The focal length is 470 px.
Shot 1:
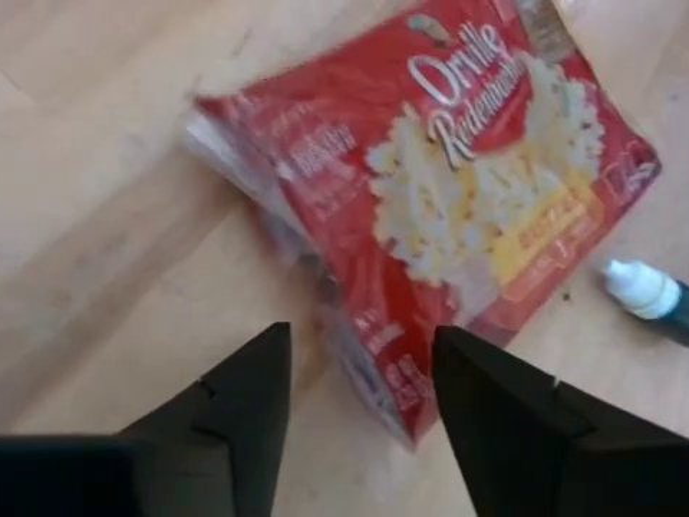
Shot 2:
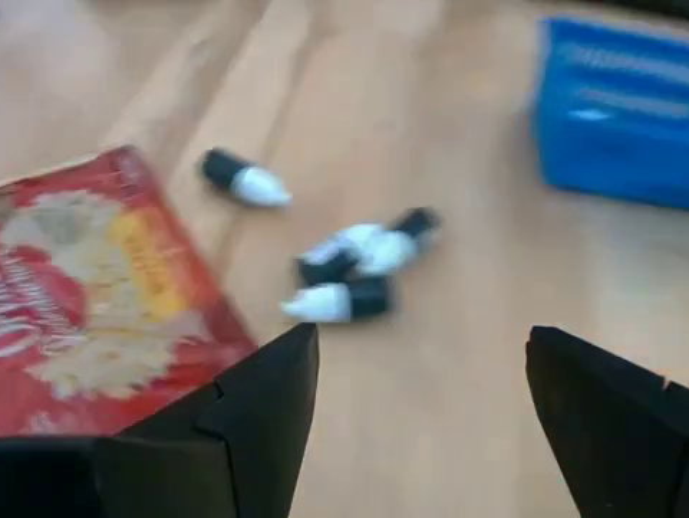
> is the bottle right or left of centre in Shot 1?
right
